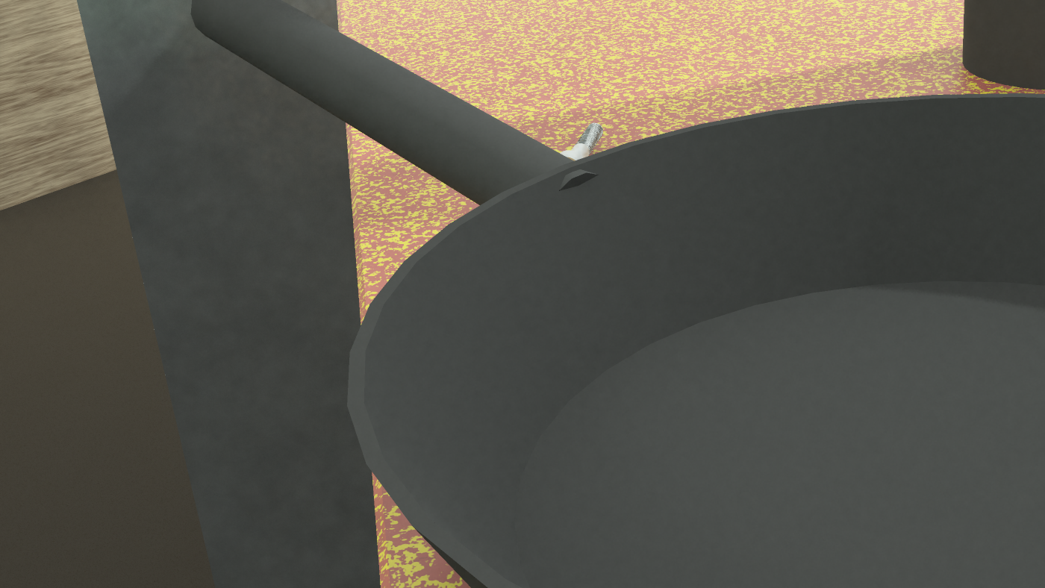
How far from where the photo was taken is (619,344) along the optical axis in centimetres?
34.3

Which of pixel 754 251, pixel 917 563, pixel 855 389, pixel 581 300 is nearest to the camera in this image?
pixel 917 563

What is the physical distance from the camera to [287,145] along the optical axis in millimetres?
1347

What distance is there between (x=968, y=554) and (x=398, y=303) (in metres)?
0.12

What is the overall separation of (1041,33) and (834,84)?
7.5 centimetres

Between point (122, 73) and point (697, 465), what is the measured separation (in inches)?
43.53

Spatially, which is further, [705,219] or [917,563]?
[705,219]

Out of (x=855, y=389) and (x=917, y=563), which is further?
(x=855, y=389)

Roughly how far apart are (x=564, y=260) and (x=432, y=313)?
5.0 cm

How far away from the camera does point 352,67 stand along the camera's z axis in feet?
1.31

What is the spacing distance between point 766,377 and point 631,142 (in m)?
0.07

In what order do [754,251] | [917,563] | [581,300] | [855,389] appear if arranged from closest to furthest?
[917,563] < [855,389] < [581,300] < [754,251]

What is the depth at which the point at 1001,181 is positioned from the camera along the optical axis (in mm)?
361

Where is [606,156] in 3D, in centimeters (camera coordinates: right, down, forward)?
(2.1, -3.4, 35.4)

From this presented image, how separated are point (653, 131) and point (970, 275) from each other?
166 millimetres

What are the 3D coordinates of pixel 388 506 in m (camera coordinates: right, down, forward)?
(-0.028, 0.045, 0.302)

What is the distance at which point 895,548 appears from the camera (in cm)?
26.4

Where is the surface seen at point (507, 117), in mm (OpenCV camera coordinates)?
(-6, -67, 535)

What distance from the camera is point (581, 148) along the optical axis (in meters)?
0.47

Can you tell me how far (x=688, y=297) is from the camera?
1.168 ft

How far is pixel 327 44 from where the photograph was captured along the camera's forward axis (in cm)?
41.1

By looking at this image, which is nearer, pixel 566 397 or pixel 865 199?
pixel 566 397

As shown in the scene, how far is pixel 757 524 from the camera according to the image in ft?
0.90
